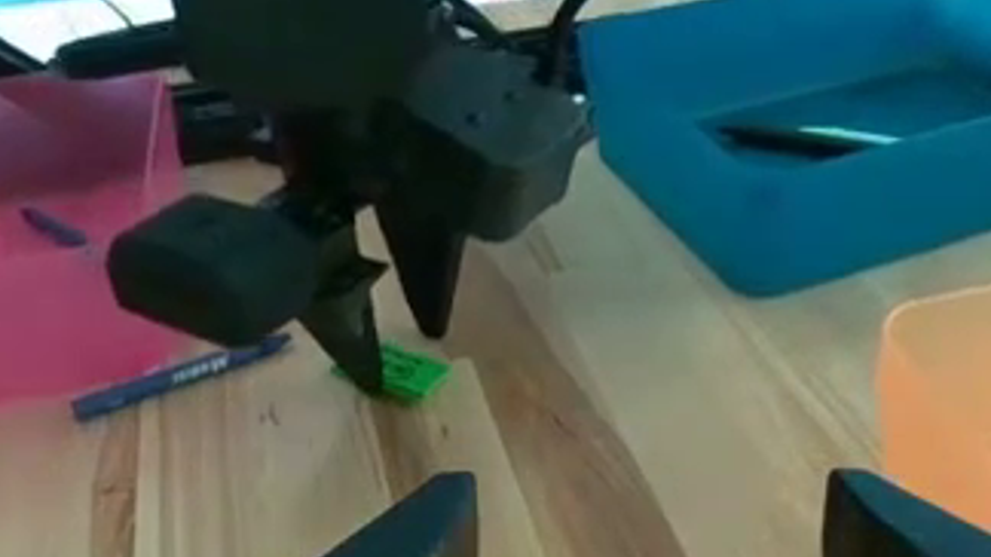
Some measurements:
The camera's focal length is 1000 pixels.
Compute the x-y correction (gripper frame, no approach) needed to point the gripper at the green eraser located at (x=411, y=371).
Left: 2.9 in, down: 3.8 in.

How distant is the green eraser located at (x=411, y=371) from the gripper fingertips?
11.9 in.

